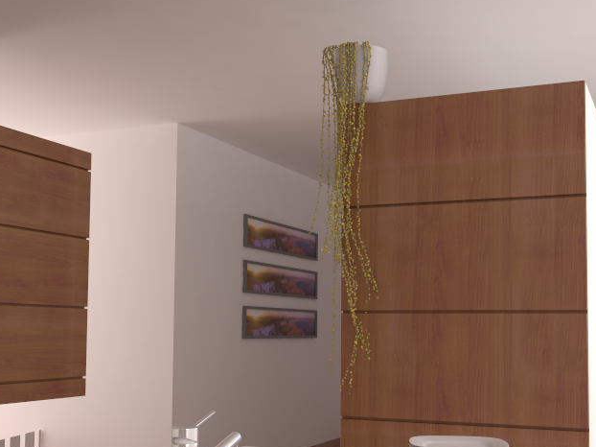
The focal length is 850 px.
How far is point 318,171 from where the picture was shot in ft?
24.2

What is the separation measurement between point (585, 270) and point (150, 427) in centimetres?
349

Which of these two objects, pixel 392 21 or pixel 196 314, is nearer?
pixel 392 21

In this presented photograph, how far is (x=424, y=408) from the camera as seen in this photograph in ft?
10.0

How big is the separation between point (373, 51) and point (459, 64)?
1.27 m

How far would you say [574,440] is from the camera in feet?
9.28

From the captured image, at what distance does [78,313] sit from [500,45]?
241 cm

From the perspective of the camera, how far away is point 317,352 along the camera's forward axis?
7.69 metres

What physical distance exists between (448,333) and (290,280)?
4202 mm

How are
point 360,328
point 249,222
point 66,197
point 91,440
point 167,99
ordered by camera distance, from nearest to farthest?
point 360,328 → point 66,197 → point 167,99 → point 91,440 → point 249,222

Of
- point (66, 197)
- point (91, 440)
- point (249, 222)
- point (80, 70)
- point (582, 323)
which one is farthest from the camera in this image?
point (249, 222)

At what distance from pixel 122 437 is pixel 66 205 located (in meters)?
2.15

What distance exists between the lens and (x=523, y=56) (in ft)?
14.0

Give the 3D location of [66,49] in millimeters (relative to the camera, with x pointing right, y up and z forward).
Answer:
(-1139, 853, 4261)

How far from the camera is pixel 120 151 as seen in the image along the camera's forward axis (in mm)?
5882

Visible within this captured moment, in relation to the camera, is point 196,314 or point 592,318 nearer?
point 592,318

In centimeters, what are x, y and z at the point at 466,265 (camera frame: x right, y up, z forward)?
(61, -15, 306)

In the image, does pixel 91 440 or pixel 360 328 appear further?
pixel 91 440

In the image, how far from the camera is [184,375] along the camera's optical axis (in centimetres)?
563

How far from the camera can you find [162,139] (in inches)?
226

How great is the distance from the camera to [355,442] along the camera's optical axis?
315 cm

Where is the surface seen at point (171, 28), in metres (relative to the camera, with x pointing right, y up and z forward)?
(-0.58, 0.89, 3.95)

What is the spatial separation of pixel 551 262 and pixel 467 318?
1.17 ft
